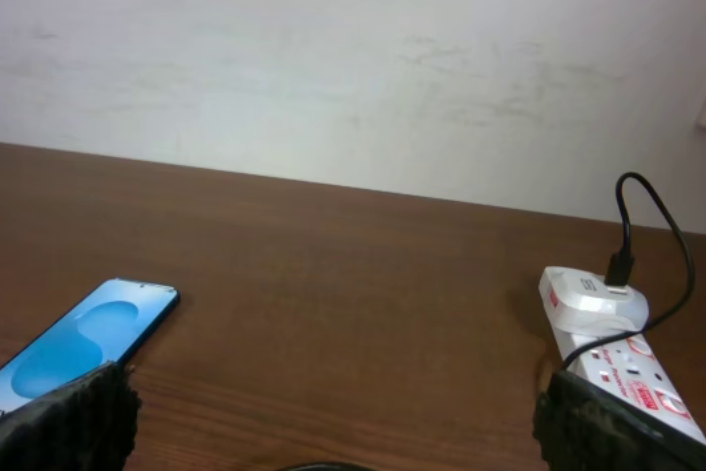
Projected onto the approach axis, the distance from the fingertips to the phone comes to 0.193 m.
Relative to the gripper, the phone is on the left.
